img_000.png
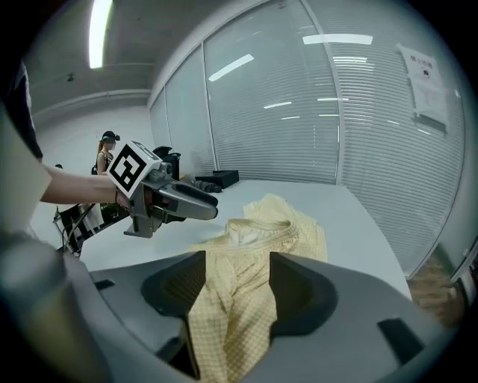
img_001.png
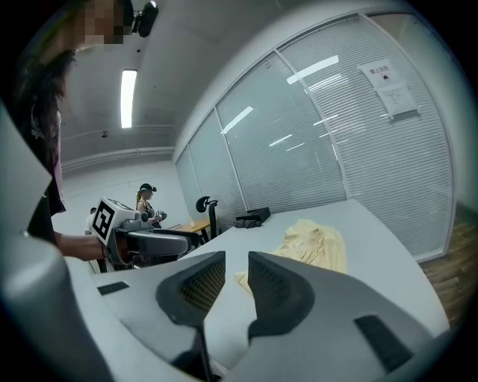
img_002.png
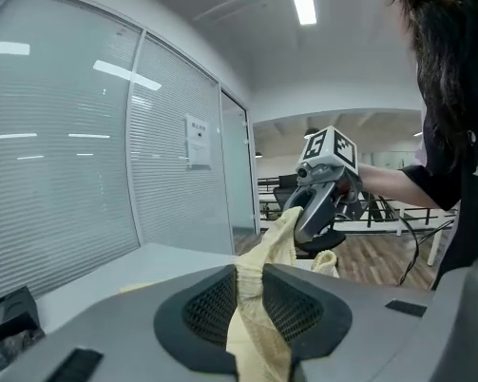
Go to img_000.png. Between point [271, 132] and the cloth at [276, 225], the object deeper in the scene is point [271, 132].
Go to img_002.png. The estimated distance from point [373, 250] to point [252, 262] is 246 centimetres.
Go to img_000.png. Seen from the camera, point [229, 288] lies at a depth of 14 centimetres.
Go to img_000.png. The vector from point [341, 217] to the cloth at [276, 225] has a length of 26 centimetres.
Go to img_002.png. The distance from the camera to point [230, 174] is 191 centimetres.
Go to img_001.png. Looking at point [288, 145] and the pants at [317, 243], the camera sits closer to the pants at [317, 243].
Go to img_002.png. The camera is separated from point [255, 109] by 252 centimetres.
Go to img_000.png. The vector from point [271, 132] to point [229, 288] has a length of 85 centimetres.
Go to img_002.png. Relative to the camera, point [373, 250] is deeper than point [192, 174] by 21 centimetres.
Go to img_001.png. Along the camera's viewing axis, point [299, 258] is 31 centimetres out.
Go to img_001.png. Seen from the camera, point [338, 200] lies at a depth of 73 centimetres.
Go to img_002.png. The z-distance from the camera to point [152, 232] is 87 centimetres.
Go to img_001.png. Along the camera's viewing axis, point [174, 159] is 275 centimetres out.
